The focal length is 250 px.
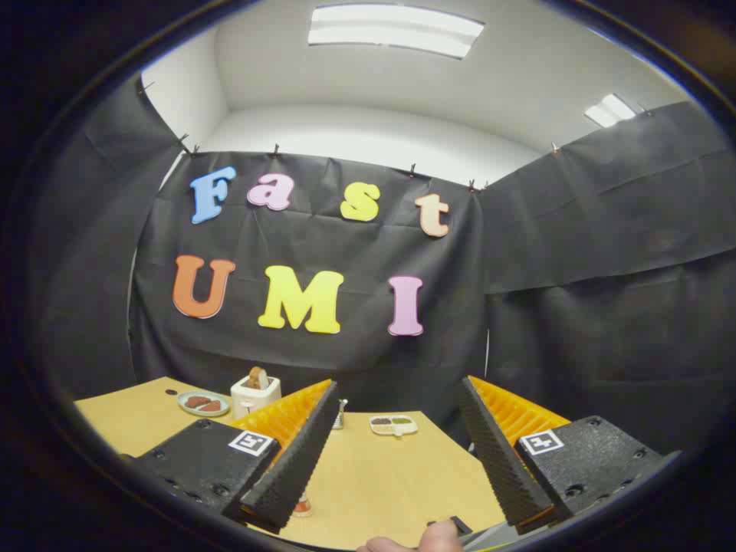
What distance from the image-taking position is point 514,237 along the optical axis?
3.533 ft

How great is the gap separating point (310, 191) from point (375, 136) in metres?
1.052

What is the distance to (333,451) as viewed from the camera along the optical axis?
524 mm

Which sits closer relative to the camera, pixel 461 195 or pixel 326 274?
pixel 326 274

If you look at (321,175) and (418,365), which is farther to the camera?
(321,175)

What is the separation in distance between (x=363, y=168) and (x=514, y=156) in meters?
1.788

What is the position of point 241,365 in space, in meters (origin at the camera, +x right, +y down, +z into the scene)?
(-0.557, 0.427, 0.926)

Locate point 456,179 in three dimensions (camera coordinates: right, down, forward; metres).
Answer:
(0.597, -0.783, 1.566)

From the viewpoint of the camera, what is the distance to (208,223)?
3.755 ft

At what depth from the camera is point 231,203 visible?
120.4 cm

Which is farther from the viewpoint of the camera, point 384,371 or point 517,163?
point 517,163

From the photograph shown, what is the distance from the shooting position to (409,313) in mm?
1097

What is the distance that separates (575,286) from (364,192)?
45.88 inches

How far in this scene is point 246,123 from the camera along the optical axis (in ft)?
6.099

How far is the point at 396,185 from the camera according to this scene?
4.534ft

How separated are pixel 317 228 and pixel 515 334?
108.8 cm

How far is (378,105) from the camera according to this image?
2.033 metres
